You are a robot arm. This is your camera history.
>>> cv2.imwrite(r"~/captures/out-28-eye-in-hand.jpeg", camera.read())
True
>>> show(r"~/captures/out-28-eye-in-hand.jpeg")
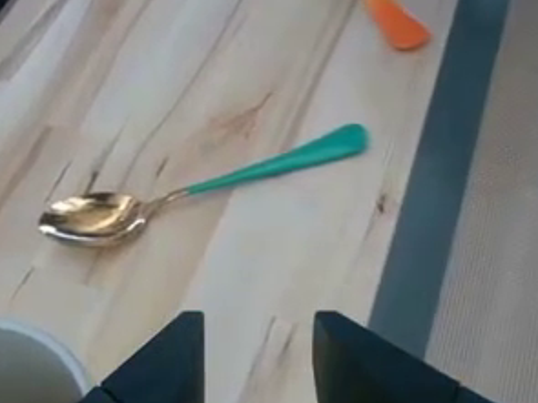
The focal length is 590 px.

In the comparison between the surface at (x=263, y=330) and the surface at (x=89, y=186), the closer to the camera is the surface at (x=263, y=330).
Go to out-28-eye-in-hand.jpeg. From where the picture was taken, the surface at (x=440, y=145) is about 30.3 cm away.
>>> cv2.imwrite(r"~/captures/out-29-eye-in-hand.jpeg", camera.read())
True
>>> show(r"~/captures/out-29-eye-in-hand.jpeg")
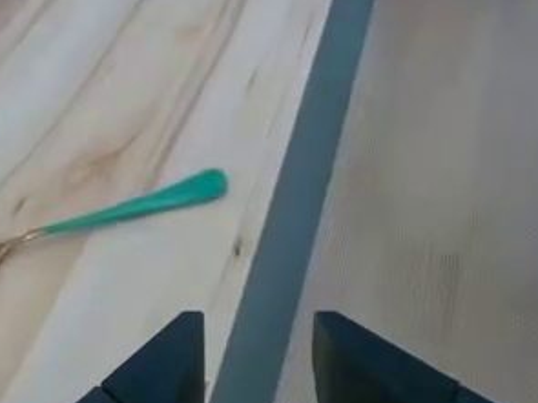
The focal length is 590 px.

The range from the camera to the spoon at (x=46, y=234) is 28.9 cm.
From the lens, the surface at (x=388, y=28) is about 38.5 cm away.
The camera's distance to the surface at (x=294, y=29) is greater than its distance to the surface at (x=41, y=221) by 8.9 cm.
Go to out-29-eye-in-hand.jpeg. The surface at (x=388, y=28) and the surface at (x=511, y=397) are 23.4 cm apart.
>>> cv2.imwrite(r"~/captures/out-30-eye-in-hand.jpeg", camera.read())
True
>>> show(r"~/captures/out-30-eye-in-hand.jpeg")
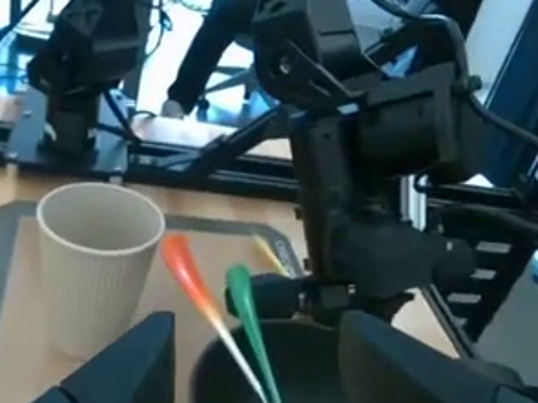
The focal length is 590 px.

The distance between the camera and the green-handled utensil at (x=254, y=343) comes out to 37.0 cm.
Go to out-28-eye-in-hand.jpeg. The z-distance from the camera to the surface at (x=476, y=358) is 24.6 cm.
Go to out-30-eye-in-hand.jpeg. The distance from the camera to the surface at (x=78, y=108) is 59.1 cm.
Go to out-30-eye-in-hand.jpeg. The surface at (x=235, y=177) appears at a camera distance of 67.5 cm.
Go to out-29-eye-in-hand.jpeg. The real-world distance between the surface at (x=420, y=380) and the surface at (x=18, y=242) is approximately 25.4 cm.
